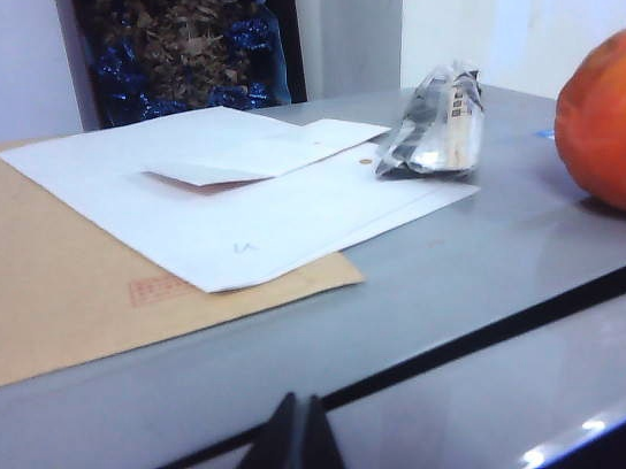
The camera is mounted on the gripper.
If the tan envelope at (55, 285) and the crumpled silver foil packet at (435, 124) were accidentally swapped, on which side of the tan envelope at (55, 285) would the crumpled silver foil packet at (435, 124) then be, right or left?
left
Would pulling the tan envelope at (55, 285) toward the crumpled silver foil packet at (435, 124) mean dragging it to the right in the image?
yes
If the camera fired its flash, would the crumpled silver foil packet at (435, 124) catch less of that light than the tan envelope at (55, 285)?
yes
